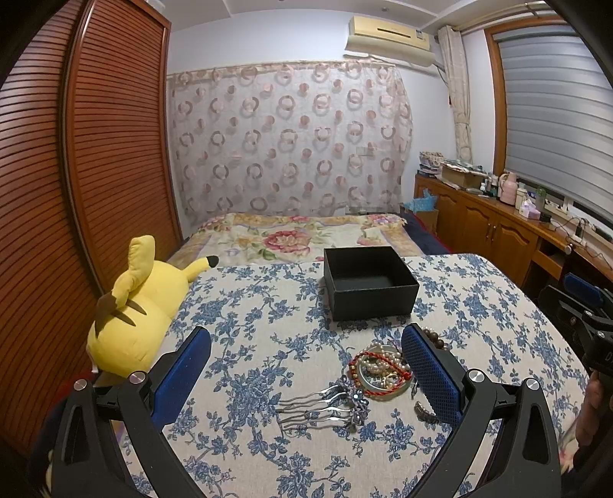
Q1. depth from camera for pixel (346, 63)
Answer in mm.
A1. about 1592 millimetres

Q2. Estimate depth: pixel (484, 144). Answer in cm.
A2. about 147.4 centimetres

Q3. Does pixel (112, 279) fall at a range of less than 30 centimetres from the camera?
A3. nope

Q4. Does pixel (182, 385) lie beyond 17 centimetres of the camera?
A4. nope

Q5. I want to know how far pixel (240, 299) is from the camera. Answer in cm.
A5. about 38.7 centimetres

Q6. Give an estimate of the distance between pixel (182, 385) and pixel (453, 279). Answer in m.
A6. about 0.484 metres

